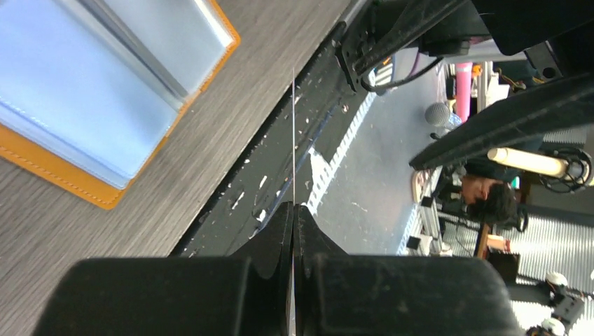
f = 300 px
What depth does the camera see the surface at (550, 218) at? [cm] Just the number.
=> 330.9
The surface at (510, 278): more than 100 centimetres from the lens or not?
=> Yes
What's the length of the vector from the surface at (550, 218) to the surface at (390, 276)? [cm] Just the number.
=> 434.3
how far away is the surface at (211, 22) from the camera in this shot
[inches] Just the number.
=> 8.3
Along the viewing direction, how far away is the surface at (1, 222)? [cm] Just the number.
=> 14.7
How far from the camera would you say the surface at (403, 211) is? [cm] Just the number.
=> 63.9
